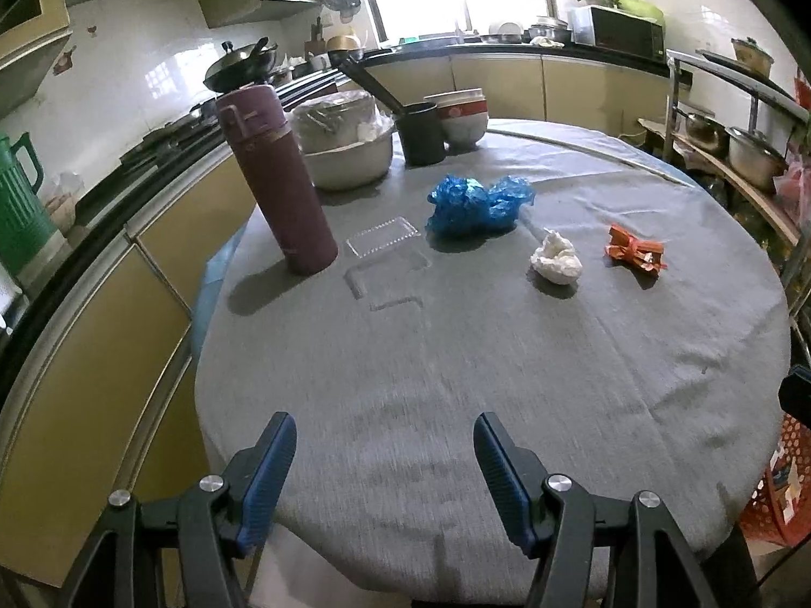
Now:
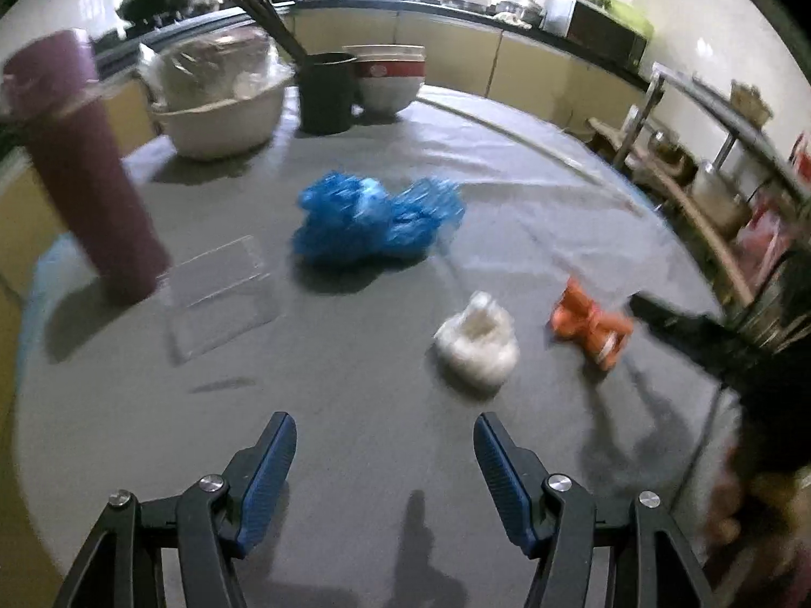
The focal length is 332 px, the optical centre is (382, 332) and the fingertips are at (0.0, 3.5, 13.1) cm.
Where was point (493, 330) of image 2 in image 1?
[563, 251]
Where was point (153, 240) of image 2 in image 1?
[327, 230]
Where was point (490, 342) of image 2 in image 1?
[561, 256]
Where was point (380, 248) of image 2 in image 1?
[485, 220]
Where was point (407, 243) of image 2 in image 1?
[501, 216]
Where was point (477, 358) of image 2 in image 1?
[554, 265]
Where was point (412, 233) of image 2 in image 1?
[504, 209]
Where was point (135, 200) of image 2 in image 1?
[315, 202]
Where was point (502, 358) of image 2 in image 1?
[570, 262]
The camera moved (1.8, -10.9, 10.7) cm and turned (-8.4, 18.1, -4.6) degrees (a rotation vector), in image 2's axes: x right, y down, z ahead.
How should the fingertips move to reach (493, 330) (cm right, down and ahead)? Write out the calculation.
Match in image 1: (563, 251)
Lens distortion: too large to triangulate
Estimated depth ≈ 19.1 cm
Right of the camera ≈ 6.7 cm
Down from the camera ≈ -0.1 cm
From the fingertips = (right, down, depth) - fingertips = (6.7, -0.1, 19.1) - (0.0, 3.5, 13.1) = (6.7, -3.6, 6.0) cm
Would closing now pinch that exact spot? no
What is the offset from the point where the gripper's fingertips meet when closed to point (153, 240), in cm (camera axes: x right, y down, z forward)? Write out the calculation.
Match in image 1: (327, 230)
Lens distortion: too large to triangulate
Estimated depth ≈ 20.7 cm
Right of the camera ≈ -17.9 cm
Down from the camera ≈ -7.2 cm
From the fingertips = (right, down, depth) - fingertips = (-17.9, -7.2, 20.7) - (0.0, 3.5, 13.1) = (-17.9, -10.7, 7.6) cm
Would closing now pinch that exact spot? no
